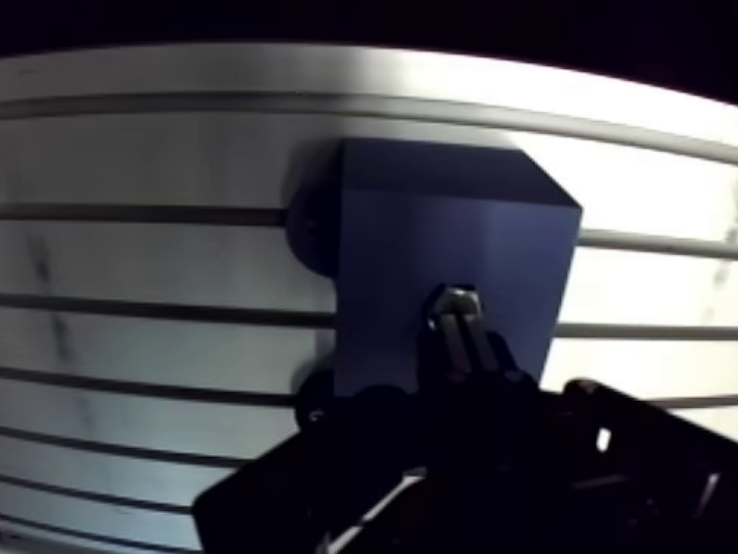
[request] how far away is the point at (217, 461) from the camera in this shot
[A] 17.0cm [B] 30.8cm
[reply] [B]
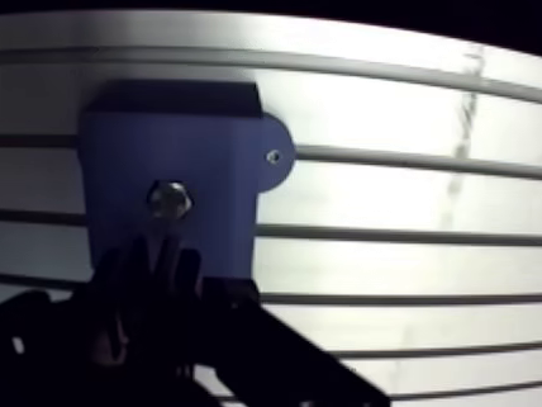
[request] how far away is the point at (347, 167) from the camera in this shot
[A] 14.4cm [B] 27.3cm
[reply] [B]
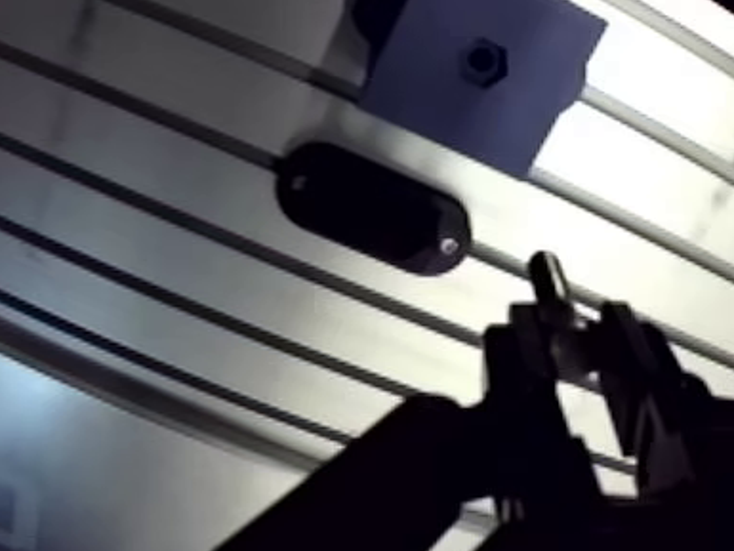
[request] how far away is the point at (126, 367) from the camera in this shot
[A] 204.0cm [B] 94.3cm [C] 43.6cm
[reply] [C]
